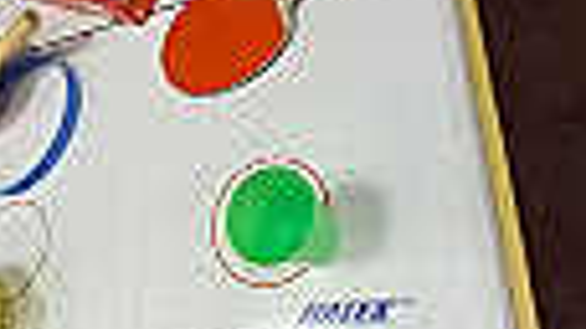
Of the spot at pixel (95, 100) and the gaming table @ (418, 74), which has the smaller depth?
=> gaming table @ (418, 74)
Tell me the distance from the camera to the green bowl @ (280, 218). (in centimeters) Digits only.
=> 42.3
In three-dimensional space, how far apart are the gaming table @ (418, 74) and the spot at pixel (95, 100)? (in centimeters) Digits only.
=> 41.3
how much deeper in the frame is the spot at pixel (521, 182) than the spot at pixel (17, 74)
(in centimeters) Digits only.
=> 34.6
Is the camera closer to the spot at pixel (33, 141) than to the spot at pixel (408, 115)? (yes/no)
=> No.
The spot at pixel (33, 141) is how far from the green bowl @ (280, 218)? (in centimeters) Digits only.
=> 40.0
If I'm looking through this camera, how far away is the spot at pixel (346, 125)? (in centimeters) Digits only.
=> 44.0
